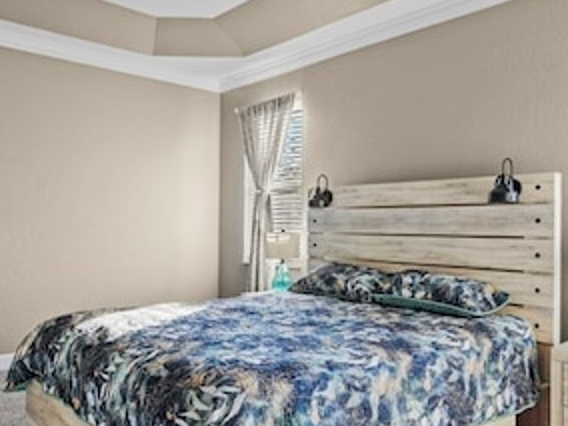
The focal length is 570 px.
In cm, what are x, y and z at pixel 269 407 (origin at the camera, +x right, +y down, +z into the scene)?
(-4, 61, 174)

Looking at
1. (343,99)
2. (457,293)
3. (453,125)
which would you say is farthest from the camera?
(343,99)

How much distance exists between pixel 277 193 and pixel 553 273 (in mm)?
2838

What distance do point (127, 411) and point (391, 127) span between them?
9.74 feet

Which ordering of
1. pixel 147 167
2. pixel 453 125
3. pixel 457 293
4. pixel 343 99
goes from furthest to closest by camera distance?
pixel 147 167
pixel 343 99
pixel 453 125
pixel 457 293

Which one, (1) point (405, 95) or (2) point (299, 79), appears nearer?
(1) point (405, 95)

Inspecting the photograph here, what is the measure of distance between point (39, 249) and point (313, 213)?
7.68 ft

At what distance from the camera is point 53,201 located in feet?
16.5

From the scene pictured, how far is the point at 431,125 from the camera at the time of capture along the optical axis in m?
4.03

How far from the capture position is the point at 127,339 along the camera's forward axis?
8.01 feet

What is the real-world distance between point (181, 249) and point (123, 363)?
3.59m

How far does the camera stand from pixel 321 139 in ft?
16.0

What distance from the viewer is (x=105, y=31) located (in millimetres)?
4924

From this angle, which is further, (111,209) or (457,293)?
(111,209)

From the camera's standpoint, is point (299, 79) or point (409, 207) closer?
point (409, 207)

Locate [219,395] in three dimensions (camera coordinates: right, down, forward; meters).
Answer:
(-0.20, 0.57, 1.76)

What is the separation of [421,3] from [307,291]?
7.03 ft

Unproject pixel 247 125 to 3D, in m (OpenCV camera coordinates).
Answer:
(-0.33, -0.83, 5.60)

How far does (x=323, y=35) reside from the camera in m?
4.66

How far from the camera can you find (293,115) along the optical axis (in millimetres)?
5215

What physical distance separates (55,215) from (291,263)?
2060 mm

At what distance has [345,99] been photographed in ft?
15.4

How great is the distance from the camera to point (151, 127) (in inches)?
221
